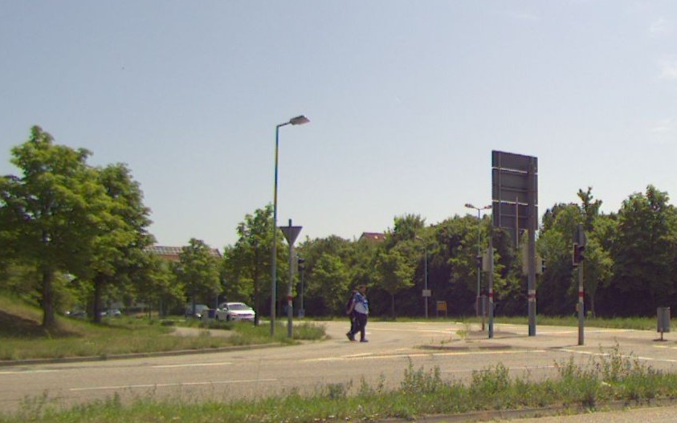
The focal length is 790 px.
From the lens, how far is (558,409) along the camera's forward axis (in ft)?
29.8

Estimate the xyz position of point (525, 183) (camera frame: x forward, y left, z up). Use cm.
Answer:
(2951, -710, 107)

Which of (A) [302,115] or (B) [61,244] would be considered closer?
(A) [302,115]

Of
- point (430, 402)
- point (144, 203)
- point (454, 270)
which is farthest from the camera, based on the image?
point (454, 270)

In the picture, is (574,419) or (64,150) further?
(64,150)

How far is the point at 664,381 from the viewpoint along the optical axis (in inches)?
410

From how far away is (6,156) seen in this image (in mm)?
31927

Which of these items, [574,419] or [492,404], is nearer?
[574,419]

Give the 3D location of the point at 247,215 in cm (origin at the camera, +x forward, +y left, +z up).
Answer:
(4432, 467, -28)

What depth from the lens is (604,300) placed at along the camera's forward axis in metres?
63.8

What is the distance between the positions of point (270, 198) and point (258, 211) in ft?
2.88

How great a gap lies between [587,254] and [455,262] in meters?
12.8

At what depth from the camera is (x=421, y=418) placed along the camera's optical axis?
28.3 ft

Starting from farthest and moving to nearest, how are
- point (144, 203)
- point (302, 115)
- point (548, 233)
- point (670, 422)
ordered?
point (548, 233)
point (144, 203)
point (302, 115)
point (670, 422)

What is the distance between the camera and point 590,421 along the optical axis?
8.36 m

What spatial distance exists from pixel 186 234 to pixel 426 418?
48010mm

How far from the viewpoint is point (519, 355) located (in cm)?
1651

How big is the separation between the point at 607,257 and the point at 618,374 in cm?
4762

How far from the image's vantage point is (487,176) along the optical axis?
29.1 m

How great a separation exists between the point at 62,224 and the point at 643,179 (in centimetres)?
4569

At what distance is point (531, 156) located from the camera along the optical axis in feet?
98.8

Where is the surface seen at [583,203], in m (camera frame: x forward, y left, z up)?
(69.65, -22.21, 0.82)

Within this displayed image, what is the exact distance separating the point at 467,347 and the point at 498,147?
485 inches
